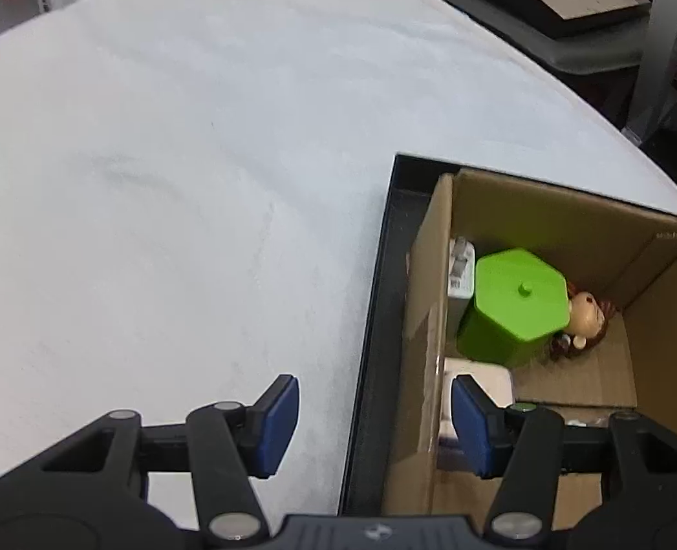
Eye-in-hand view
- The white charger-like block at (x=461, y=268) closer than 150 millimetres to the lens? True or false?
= false
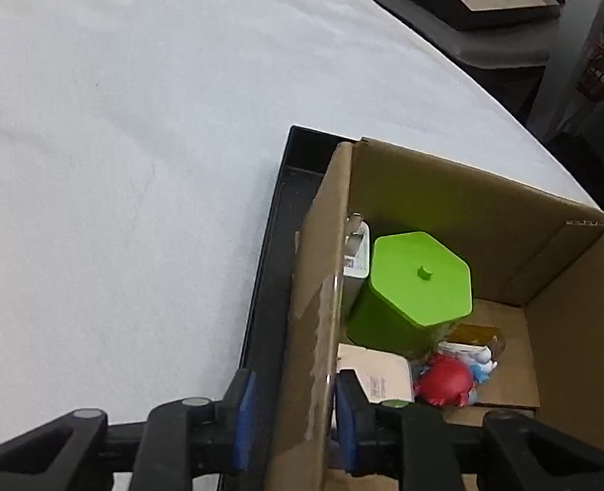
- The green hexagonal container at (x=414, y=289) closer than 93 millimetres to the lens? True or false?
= false
